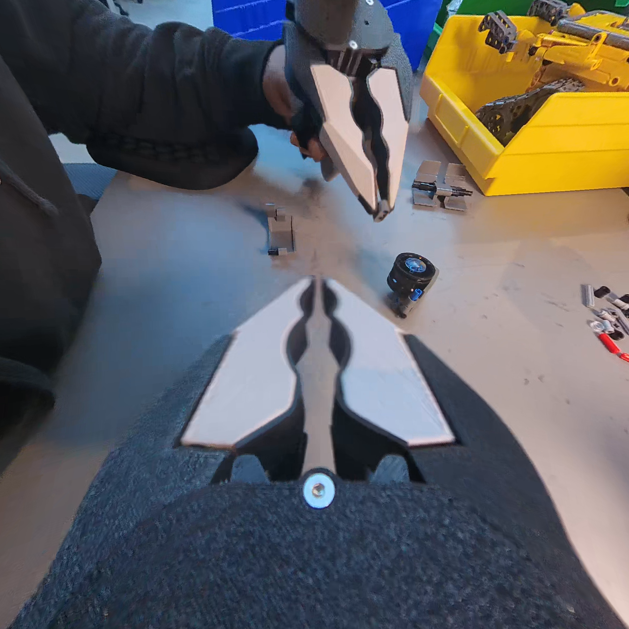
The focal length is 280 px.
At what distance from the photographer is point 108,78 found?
264 millimetres

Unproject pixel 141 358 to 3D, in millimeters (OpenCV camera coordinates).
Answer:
(-119, 30, 201)

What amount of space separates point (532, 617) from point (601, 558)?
184 millimetres

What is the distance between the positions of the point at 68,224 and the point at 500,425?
11.18 inches

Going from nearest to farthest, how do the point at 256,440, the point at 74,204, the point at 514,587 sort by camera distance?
the point at 514,587, the point at 256,440, the point at 74,204

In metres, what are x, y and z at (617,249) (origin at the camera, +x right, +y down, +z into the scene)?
(0.298, -0.065, 0.268)

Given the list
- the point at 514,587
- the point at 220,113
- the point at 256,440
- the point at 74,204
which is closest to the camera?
the point at 514,587

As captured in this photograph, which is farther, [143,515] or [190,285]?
[190,285]

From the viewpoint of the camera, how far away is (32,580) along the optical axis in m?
0.142

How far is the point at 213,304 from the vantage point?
0.225m

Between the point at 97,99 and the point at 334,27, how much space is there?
0.237m

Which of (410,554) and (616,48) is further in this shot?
(616,48)

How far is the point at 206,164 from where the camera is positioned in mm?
294

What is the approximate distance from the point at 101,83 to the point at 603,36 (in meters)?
0.460

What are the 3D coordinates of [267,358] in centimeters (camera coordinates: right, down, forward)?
(-1.4, 1.3, 8.7)

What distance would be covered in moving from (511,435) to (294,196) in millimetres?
287

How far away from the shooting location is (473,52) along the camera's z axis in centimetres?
34.4

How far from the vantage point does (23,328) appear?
0.171m

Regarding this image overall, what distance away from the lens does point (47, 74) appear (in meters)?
0.248

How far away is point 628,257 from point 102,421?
456 mm

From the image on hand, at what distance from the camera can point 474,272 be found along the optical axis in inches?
9.80

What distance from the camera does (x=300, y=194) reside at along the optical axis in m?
0.300

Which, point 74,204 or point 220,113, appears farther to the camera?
point 220,113
